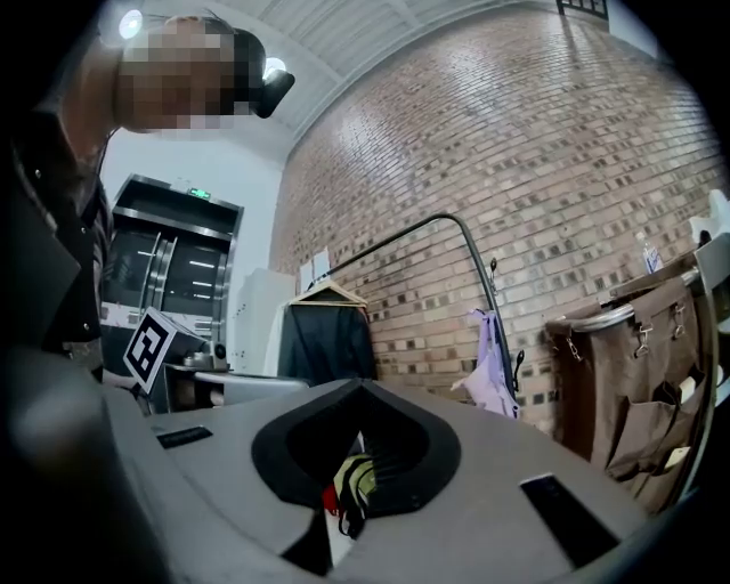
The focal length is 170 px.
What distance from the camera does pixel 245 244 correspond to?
2219mm

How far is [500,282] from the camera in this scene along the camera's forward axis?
0.614 metres

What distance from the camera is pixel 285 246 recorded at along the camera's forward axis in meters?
2.052

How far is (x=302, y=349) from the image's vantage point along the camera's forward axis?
78.2 cm

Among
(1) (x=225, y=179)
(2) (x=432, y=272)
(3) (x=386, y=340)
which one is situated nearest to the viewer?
(2) (x=432, y=272)

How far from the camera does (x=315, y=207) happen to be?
1.713 m

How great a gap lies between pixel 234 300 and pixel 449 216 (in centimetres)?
247.7

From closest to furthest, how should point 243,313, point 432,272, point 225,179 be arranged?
1. point 432,272
2. point 243,313
3. point 225,179

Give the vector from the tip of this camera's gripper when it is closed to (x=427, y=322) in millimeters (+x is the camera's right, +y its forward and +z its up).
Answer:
(308, 695, -98)

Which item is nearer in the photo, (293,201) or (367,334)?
(367,334)

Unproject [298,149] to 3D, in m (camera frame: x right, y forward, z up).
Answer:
(-1.331, 2.760, 2.819)

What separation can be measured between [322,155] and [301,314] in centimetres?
219.1

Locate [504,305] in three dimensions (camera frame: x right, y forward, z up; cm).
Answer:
(56.9, 59.1, -5.8)

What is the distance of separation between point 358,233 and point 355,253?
0.508ft

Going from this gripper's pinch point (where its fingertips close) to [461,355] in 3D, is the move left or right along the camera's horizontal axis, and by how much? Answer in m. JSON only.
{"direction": "right", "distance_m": 0.429}

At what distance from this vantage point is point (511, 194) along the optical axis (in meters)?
0.597

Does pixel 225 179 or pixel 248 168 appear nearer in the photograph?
pixel 225 179

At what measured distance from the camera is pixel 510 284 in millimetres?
586

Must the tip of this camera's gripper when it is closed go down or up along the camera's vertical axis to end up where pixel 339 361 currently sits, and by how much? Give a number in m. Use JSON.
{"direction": "down", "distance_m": 0.305}

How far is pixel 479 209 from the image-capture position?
27.40 inches

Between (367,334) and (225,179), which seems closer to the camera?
(367,334)

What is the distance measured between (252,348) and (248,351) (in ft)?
0.357

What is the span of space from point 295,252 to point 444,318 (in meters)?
1.651

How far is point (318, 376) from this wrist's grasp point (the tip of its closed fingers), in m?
0.780

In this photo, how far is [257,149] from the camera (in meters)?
2.624

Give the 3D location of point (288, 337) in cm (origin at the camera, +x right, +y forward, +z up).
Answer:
(-37.7, 79.1, -22.6)

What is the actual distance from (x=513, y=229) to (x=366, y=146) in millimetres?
1454
